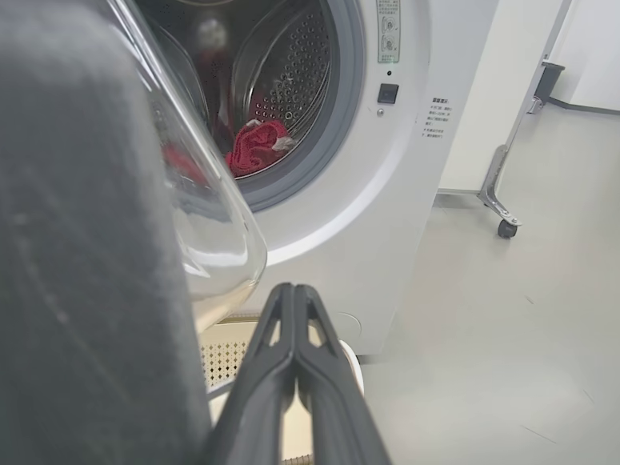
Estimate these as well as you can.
(1) Which object, the surface at [408, 106] or the clothes at [254, 146], has more distance to the camera? Format: JSON
Solution: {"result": "clothes at [254, 146]"}
(2) how far away is the washing machine at [366, 209] from the camera in this shot
(in centimeters) Format: JSON
Solution: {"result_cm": 50.7}
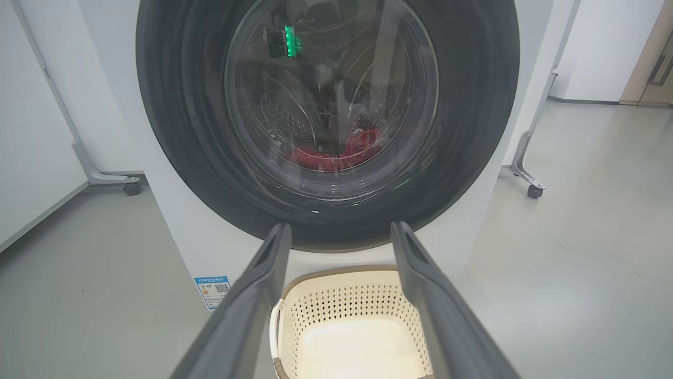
(3) Which object, the white washing machine at [173, 226] or the cream basket at [347, 316], has more distance to the camera? Format: JSON
Solution: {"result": "cream basket"}
(4) how far away is the surface at [125, 171] from the camera in this shot
(in centimeters) Format: JSON
Solution: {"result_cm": 97.7}
